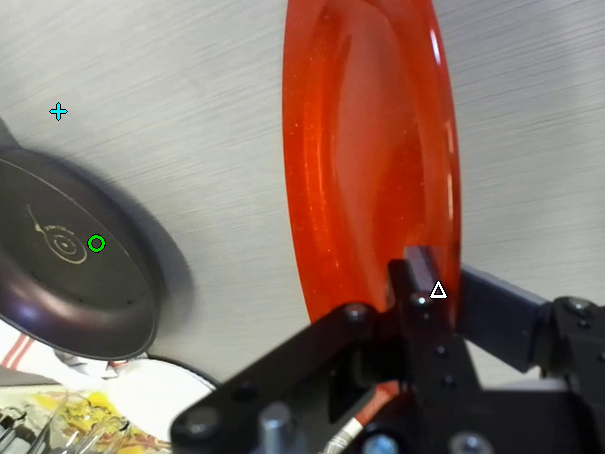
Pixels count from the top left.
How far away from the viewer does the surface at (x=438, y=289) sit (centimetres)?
12.9 centimetres

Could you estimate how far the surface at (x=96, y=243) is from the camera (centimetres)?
57.0 centimetres

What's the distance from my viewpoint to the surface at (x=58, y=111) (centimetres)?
46.7 centimetres

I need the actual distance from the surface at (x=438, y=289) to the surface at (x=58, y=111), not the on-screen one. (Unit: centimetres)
45.3 centimetres

